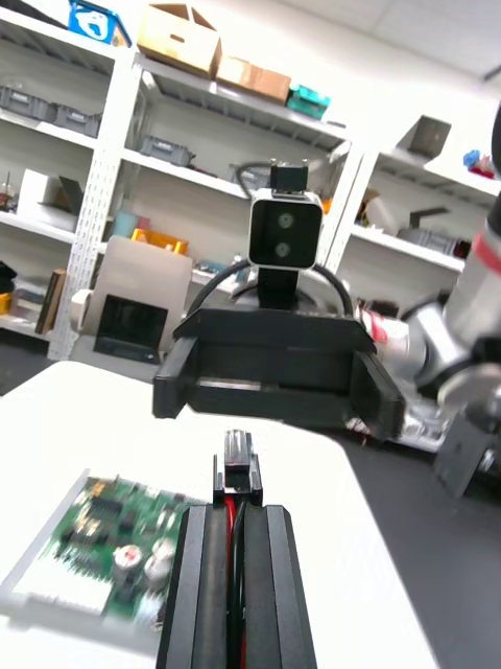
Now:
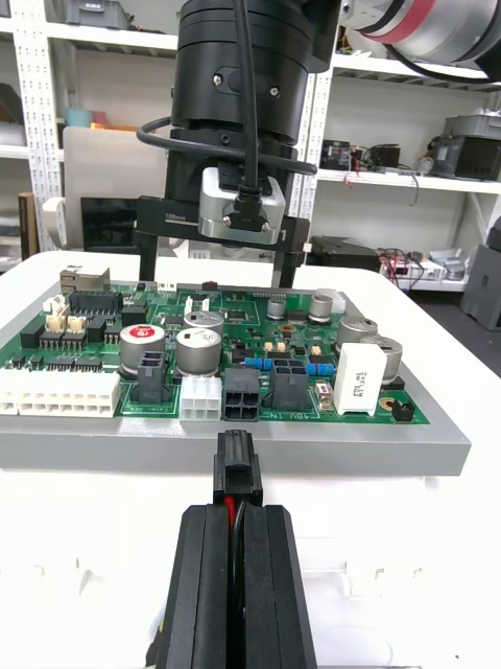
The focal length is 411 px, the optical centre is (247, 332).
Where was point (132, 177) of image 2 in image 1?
[156, 286]
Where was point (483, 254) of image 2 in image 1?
[459, 422]
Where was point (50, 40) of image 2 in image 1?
[122, 160]
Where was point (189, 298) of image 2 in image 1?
[163, 508]
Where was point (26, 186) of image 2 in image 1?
[63, 264]
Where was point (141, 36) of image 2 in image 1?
[197, 174]
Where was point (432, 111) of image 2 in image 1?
[430, 283]
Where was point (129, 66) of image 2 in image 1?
[181, 190]
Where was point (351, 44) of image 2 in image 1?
[368, 218]
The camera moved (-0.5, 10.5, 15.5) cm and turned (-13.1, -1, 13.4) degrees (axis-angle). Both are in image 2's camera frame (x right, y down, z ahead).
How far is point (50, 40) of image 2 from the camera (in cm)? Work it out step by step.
Match in image 1: (122, 160)
Lens distortion: too large to triangulate
Estimated depth ~ 203.7 cm
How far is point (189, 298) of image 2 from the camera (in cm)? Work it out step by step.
Match in image 1: (163, 508)
Lens distortion: small
Without the rotation = (163, 508) rotated by (13.1, 1, -13.4) degrees = (205, 418)
Disparity in y = 418 - 298 = 120 px
Pixels from centre = 418 - 332 = 86 px
Depth = (focal length * move down - pixels from centre * move ahead) / disparity = (411 * 10.5 - 86 * 15.5) / 120 = (4315.5 - 1333) / 120 = 2982.5 / 120 = 24.9 cm
